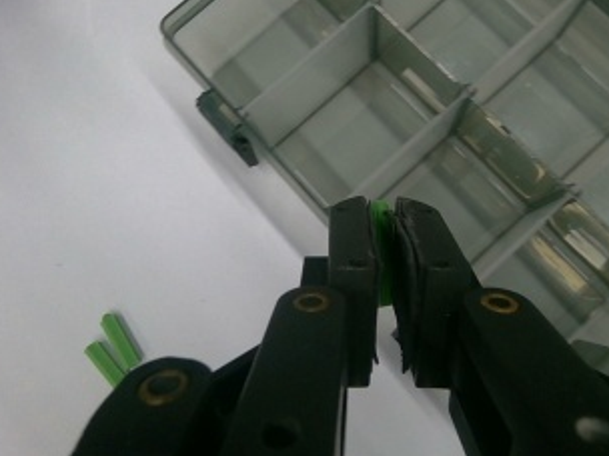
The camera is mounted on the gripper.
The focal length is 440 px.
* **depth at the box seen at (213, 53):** 20.7 centimetres.
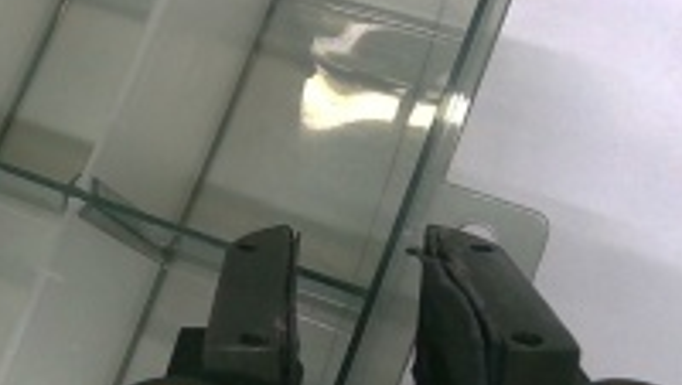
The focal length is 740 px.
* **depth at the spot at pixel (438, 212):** 14.8 centimetres.
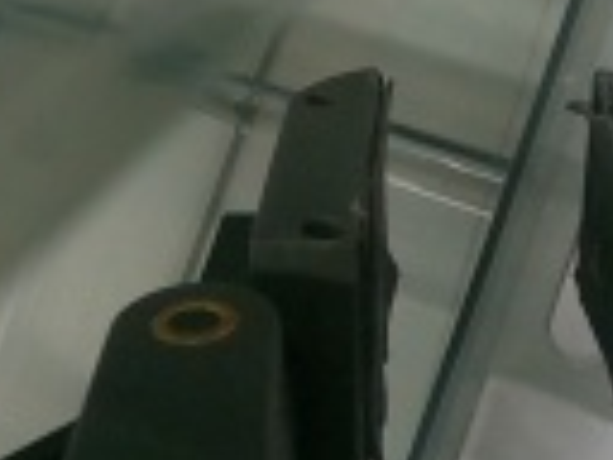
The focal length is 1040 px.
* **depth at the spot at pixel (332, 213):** 7.9 centimetres.
